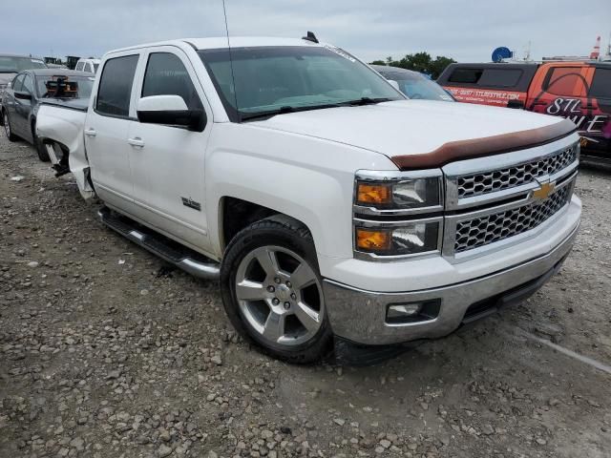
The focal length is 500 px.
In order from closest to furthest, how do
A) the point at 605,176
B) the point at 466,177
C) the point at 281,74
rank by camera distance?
the point at 466,177, the point at 281,74, the point at 605,176

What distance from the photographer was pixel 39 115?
231 inches

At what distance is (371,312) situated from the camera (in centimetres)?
222

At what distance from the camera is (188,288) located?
12.7 feet

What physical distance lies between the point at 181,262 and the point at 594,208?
17.4 feet

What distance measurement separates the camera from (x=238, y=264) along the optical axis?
2877 mm

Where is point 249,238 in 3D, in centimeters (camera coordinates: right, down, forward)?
(-30, 5, 274)

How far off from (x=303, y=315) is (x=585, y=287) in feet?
8.35

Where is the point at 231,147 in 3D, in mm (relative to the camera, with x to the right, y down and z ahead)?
(-415, -458, 2832)

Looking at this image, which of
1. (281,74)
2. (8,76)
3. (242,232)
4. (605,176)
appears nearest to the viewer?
(242,232)

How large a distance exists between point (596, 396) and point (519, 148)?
139cm

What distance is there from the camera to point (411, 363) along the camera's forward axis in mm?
2939

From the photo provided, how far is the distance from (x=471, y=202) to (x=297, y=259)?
90 cm

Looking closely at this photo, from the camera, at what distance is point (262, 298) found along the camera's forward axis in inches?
112

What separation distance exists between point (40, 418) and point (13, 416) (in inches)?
5.2

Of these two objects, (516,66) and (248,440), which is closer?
(248,440)

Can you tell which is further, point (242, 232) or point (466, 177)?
point (242, 232)

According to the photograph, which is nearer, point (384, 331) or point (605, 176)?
point (384, 331)

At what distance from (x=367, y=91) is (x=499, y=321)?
184cm

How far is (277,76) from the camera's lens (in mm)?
3340

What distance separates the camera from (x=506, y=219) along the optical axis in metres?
2.45

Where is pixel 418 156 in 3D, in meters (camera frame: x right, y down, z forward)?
(0.48, -0.30, 2.13)

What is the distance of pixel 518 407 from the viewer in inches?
101
